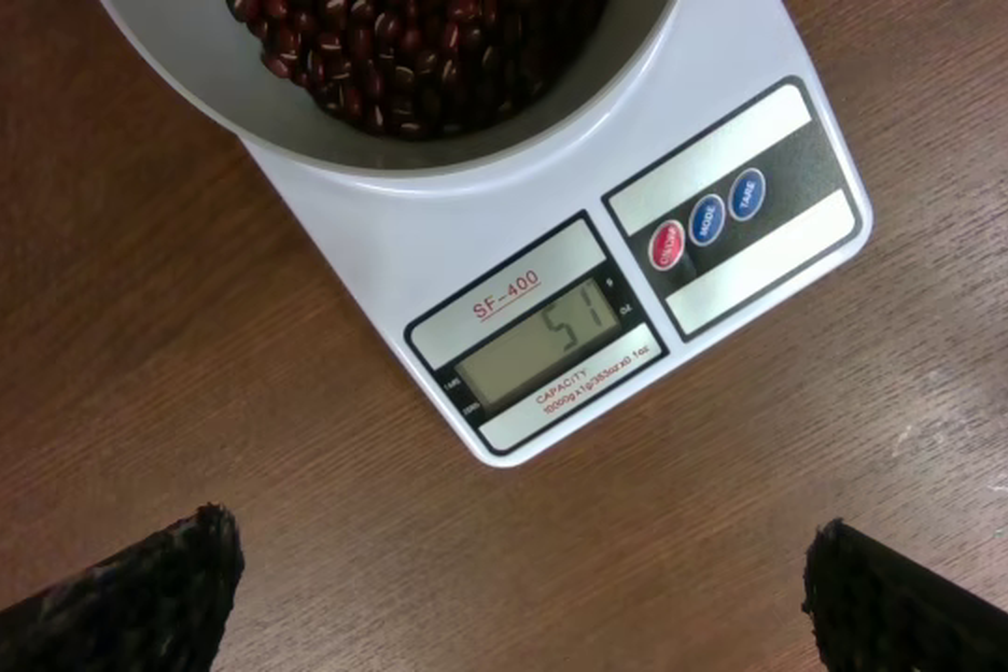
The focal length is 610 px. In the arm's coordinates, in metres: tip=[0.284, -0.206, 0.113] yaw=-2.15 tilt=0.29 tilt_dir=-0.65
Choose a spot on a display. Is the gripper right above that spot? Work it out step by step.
Display: pixel (553, 336)
Spot straight below the gripper: (525, 386)
Error right in the picture: about 0.009 m
Error up in the picture: about 0.017 m
Picture right, in the arm's axes = (cos(yaw), sin(yaw)) = (cos(-2.15), sin(-2.15)) = (-0.547, -0.837)
Picture up, in the arm's axes = (-sin(yaw), cos(yaw)) = (0.837, -0.547)
Move = error right * picture right + error up * picture up = 0.009 * (-0.547, -0.837) + 0.017 * (0.837, -0.547) = (0.009, -0.017) m
New position = tip + move = (0.284, -0.206) + (0.009, -0.017) = (0.293, -0.223) m
Distance to move = sqrt(0.009^2 + (-0.017)^2) = 0.019 m
Lined up (within 0.02 m)? 0.019 < 0.02, so yes
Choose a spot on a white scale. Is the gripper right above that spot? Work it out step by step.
White scale: pixel (553, 264)
Spot straight below the gripper: (525, 386)
Error right in the picture: about 0.008 m
Error up in the picture: about 0.040 m
Picture right, in the arm's axes = (cos(yaw), sin(yaw)) = (cos(-2.15), sin(-2.15)) = (-0.547, -0.837)
Picture up, in the arm's axes = (-sin(yaw), cos(yaw)) = (0.837, -0.547)
Move = error right * picture right + error up * picture up = 0.008 * (-0.547, -0.837) + 0.040 * (0.837, -0.547) = (0.029, -0.029) m
New position = tip + move = (0.284, -0.206) + (0.029, -0.029) = (0.313, -0.235) m
Distance to move = sqrt(0.029^2 + (-0.029)^2) = 0.041 m
Lined up (within 0.02 m)? 0.041 >= 0.02, so no
